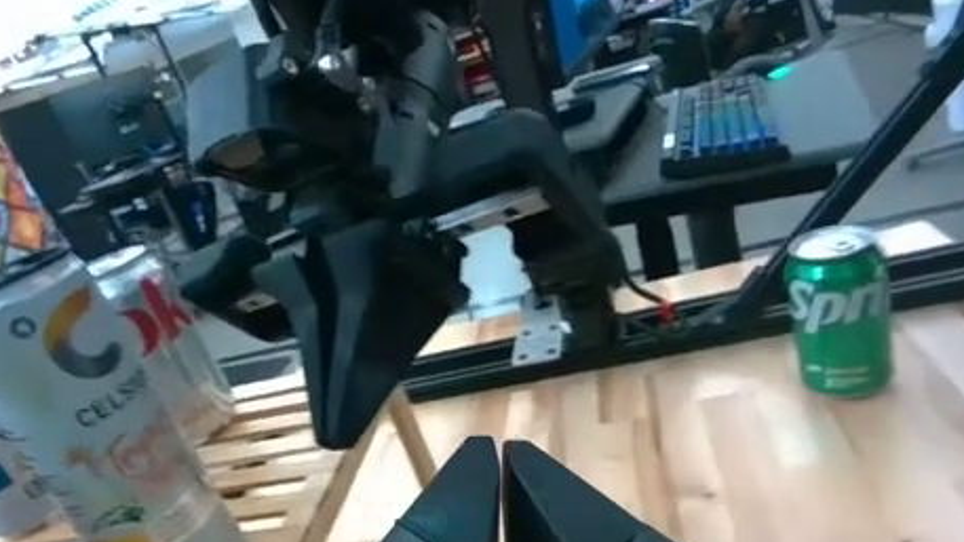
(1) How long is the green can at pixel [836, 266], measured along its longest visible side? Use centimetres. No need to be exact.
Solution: about 13 cm
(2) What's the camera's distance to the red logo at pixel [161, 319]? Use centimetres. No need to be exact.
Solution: about 40 cm
